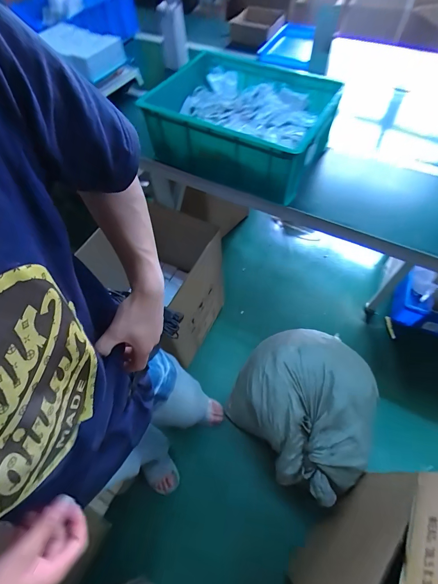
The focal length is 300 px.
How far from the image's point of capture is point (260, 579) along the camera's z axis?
105.2 centimetres

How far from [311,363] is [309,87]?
2.883ft

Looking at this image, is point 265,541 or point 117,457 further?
point 265,541

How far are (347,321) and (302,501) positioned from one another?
32.72 inches

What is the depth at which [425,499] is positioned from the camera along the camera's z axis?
22.45 inches

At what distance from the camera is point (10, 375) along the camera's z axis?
22.1cm

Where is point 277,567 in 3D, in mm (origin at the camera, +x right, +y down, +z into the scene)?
(208, 985, 1066)

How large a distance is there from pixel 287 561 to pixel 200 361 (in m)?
0.784

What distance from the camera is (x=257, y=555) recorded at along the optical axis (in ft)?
3.601

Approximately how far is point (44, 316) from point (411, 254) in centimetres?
84.5

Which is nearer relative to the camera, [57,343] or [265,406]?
[57,343]

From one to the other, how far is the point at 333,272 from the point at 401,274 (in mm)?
334

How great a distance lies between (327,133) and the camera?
2.799 feet

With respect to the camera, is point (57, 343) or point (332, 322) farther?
point (332, 322)

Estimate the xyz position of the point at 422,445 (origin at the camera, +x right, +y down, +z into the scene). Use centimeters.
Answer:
(84.0, 63.3, 123.2)

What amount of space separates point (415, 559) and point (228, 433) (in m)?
0.823

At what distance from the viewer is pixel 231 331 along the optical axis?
1.479m

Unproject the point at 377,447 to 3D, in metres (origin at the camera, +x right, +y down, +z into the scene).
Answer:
(0.693, 0.680, 1.303)

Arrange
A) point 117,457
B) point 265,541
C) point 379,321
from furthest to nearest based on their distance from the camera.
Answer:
point 379,321, point 265,541, point 117,457

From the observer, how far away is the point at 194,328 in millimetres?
1219

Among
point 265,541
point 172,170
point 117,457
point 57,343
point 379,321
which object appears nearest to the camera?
point 57,343

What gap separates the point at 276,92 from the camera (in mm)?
913

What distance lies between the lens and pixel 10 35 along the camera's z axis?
190mm
